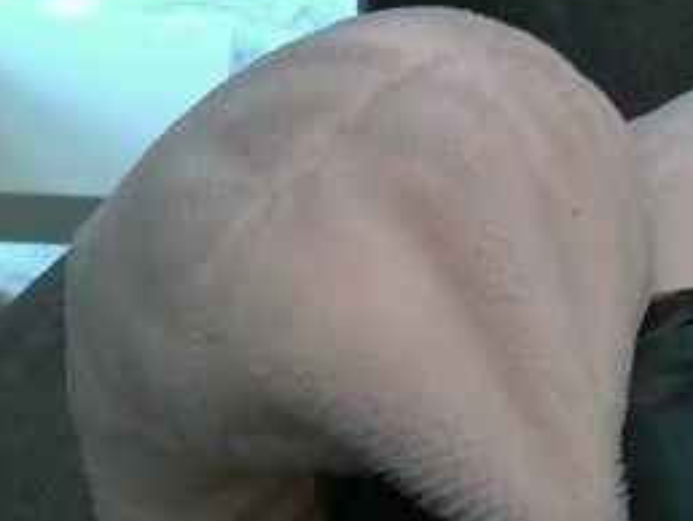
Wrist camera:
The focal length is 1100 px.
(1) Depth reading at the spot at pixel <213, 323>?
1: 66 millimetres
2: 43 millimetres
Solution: 1
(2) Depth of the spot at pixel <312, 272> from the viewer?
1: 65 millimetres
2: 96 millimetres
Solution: 1
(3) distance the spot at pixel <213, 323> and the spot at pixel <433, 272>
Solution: 13 millimetres
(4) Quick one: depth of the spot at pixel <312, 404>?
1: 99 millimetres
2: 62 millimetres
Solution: 2
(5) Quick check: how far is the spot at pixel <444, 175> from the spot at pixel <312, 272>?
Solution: 11 millimetres
